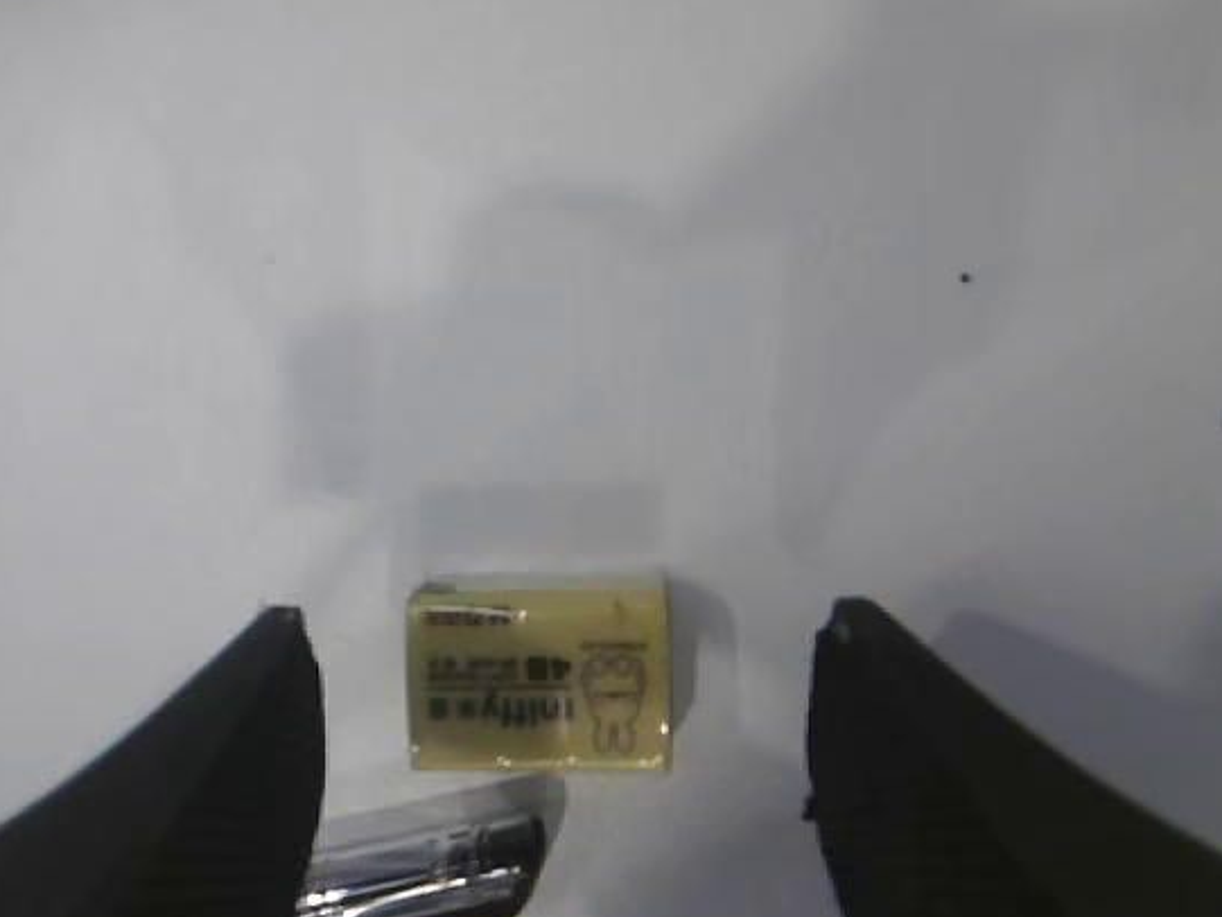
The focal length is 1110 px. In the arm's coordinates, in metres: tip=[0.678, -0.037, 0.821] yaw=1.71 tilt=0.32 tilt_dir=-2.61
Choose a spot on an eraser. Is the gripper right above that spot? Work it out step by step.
Eraser: pixel (538, 674)
Where the gripper would land: (569, 601)
Gap right in the picture ≈ -0.003 m
Gap up in the picture ≈ -0.009 m
Picture right, in the arm's axes = (cos(yaw), sin(yaw)) = (cos(1.71), sin(1.71)) = (-0.139, 0.990)
Picture up, in the arm's axes = (-sin(yaw), cos(yaw)) = (-0.990, -0.139)
Move = gap right × picture right + gap up × picture up = -0.003 × (-0.139, 0.990) + (-0.009) × (-0.990, -0.139) = (0.009, -0.002) m
Goal = tip + move = (0.678, -0.037) + (0.009, -0.002) = (0.687, -0.039) m
Distance to move = √(0.009² + (-0.002)²) = 0.009 m
Lined up (within 0.02 m)? 0.009 < 0.02, so yes
